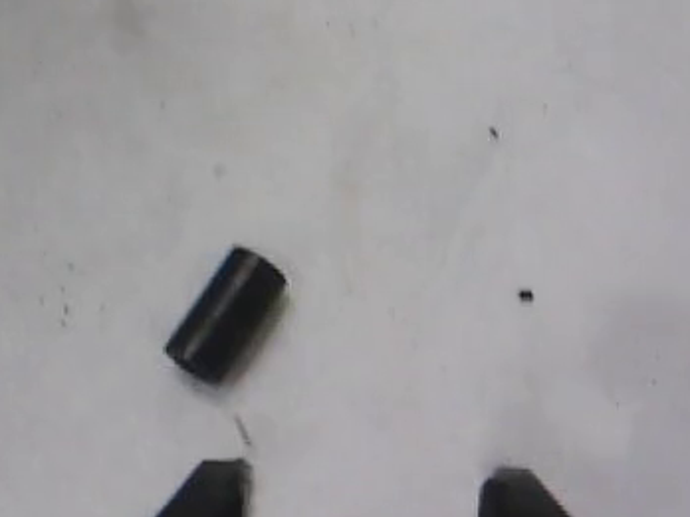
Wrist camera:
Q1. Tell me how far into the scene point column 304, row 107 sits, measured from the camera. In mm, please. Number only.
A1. 286

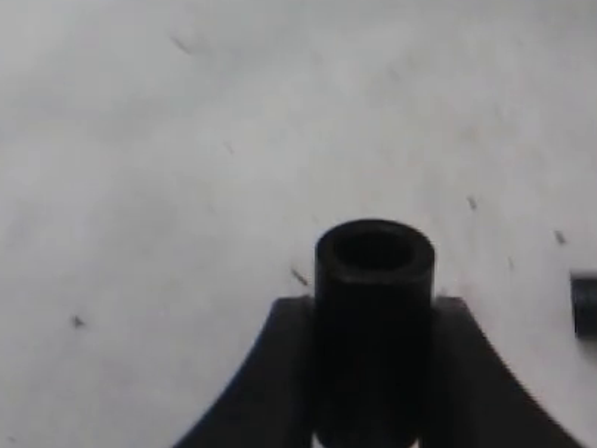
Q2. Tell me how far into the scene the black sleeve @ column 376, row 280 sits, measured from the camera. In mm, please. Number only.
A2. 100

